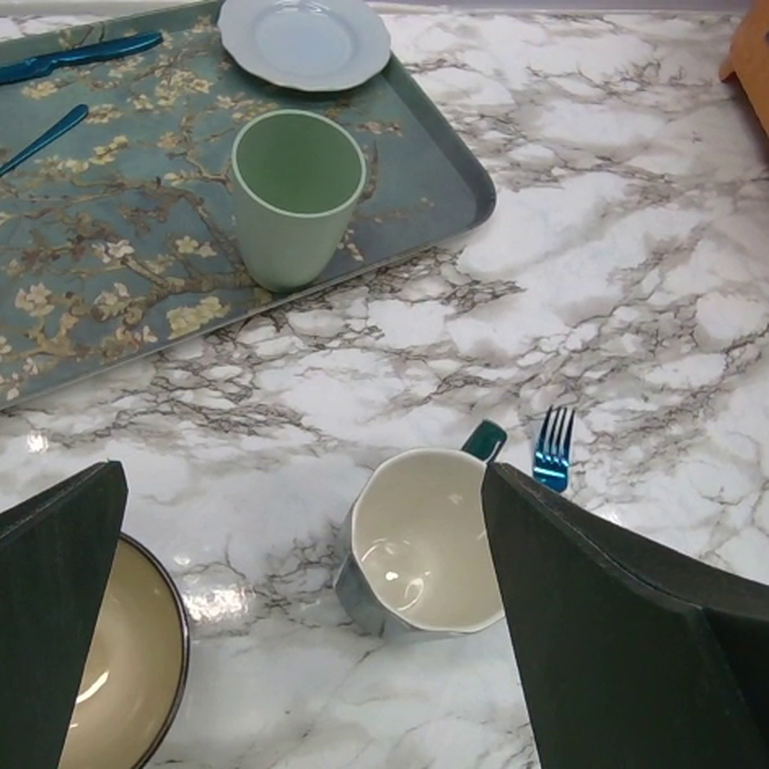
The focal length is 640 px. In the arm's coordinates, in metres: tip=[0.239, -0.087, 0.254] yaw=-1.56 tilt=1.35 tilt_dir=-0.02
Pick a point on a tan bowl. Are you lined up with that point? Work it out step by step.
Tan bowl: at (136, 672)
Where the gripper would land if lowered straight down: (265, 622)
Offset right in the picture ≈ -0.066 m
Offset up in the picture ≈ -0.028 m
Picture right, in the arm's axes = (cos(yaw), sin(yaw)) = (cos(-1.56), sin(-1.56)) = (0.011, -1.000)
Picture up, in the arm's axes = (-sin(yaw), cos(yaw)) = (1.000, 0.011)
Move = offset right × picture right + offset up × picture up = -0.066 × (0.011, -1.000) + (-0.028) × (1.000, 0.011) = (-0.029, 0.066) m
Target = tip + move = (0.239, -0.087) + (-0.029, 0.066) = (0.210, -0.021) m
Distance to move = √((-0.029)² + 0.066²) = 0.072 m
Lined up (within 0.02 m)? 0.072 ≥ 0.02, so no
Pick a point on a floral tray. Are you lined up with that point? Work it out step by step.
Floral tray: at (95, 256)
Where the gripper would land if lowered straight down: (265, 622)
Offset right in the picture ≈ -0.131 m
Offset up in the picture ≈ 0.239 m
Picture right, in the arm's axes = (cos(yaw), sin(yaw)) = (cos(-1.56), sin(-1.56)) = (0.011, -1.000)
Picture up, in the arm's axes = (-sin(yaw), cos(yaw)) = (1.000, 0.011)
Move = offset right × picture right + offset up × picture up = -0.131 × (0.011, -1.000) + 0.239 × (1.000, 0.011) = (0.238, 0.134) m
Target = tip + move = (0.239, -0.087) + (0.238, 0.134) = (0.477, 0.047) m
Distance to move = √(0.238² + 0.134²) = 0.273 m
Lined up (within 0.02 m)? 0.273 ≥ 0.02, so no
